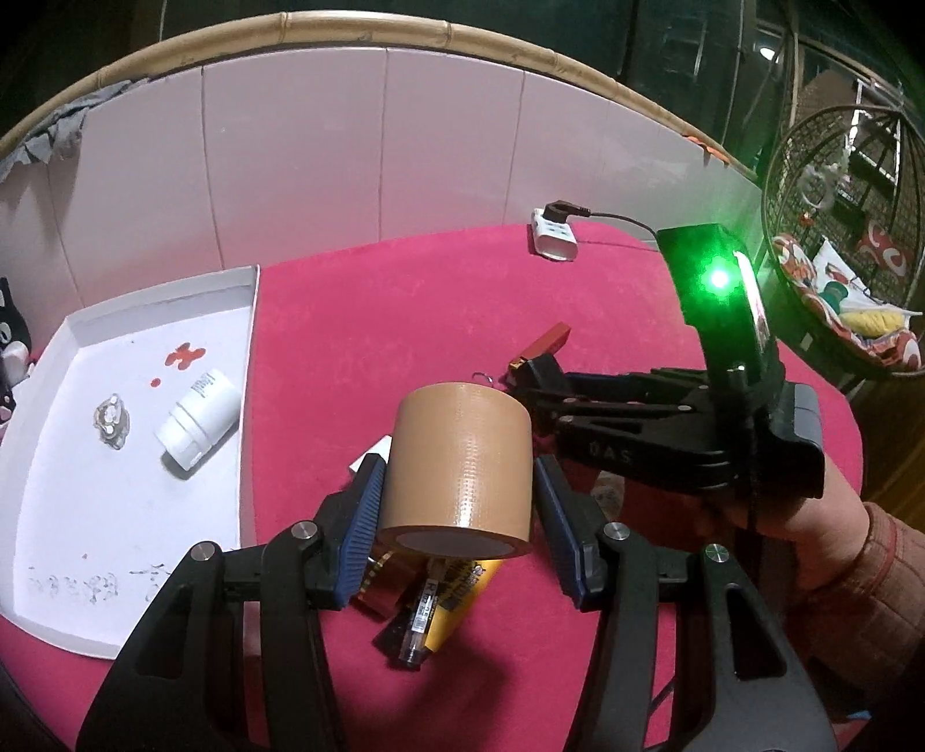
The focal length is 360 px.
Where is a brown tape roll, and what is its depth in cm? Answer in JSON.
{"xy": [457, 494], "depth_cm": 9.3}
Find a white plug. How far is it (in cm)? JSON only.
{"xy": [554, 239], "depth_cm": 41.9}
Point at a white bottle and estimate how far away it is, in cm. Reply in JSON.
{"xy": [207, 410], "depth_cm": 17.0}
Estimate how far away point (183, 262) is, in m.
0.29
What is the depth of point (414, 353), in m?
0.27
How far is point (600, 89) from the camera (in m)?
0.46
